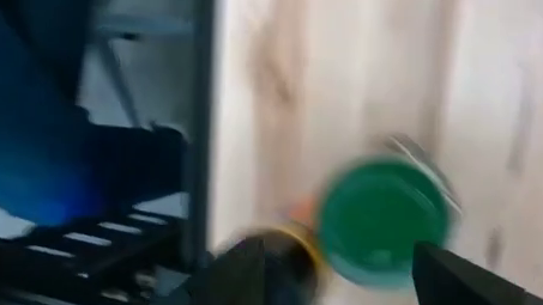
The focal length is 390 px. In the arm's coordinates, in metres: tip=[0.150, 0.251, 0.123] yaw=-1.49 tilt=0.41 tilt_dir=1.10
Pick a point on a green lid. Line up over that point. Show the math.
Green lid: at (384, 212)
Going straight down, the gripper lands at: (358, 237)
Gap right in the image ≈ 0.008 m
Gap up in the image ≈ 0.008 m
Image right, in the arm's axes = (cos(yaw), sin(yaw)) = (cos(-1.49), sin(-1.49)) = (0.081, -0.997)
Image up, in the arm's axes = (-sin(yaw), cos(yaw)) = (0.997, 0.081)
Move = gap right * image right + gap up * image up = 0.008 * (0.081, -0.997) + 0.008 * (0.997, 0.081) = (0.009, -0.007) m
Target = tip + move = (0.150, 0.251) + (0.009, -0.007) = (0.159, 0.244) m
Length of the move = sqrt(0.009^2 + (-0.007)^2) = 0.011 m
Lined up before moving (within 0.02 m)? 0.011 < 0.02, so yes
